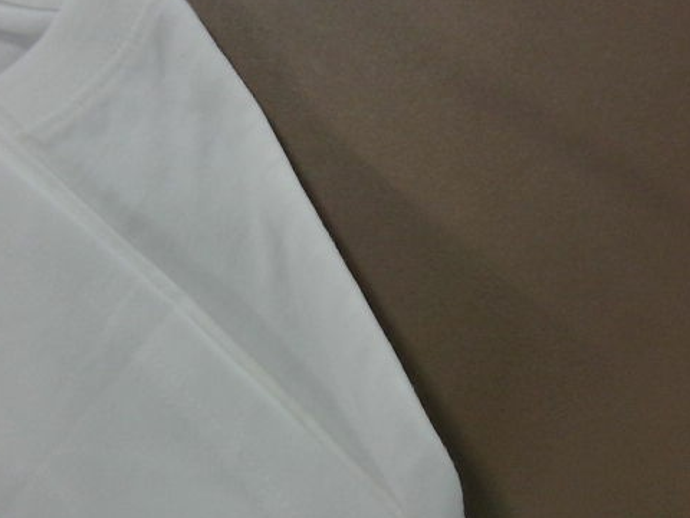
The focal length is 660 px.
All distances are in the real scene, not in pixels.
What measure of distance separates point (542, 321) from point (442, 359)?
2.8 centimetres

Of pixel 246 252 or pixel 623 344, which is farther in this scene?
pixel 246 252

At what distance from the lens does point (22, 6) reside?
0.206m

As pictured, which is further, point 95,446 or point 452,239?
point 95,446

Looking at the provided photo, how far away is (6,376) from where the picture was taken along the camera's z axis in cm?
21.0

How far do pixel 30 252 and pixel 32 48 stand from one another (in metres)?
0.063

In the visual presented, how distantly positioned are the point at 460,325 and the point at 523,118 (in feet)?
0.190

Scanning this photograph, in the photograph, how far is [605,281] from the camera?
0.554 feet

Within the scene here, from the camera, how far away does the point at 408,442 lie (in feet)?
0.554

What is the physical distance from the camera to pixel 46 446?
20.5 cm

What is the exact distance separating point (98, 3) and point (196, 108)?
46 millimetres

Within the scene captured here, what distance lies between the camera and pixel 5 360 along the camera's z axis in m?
0.210

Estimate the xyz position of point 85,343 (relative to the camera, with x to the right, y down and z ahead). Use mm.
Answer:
(-77, 25, 203)

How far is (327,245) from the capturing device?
18.3cm

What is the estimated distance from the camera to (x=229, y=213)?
0.193 meters

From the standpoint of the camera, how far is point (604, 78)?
17.0cm

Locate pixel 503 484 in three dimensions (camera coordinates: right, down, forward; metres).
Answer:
(0.042, 0.059, 0.174)

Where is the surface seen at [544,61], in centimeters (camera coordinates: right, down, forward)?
(5.3, -5.3, 17.3)

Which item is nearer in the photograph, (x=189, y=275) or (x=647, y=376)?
(x=647, y=376)

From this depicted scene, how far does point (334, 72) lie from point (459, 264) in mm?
64

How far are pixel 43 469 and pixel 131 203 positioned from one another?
0.084 m
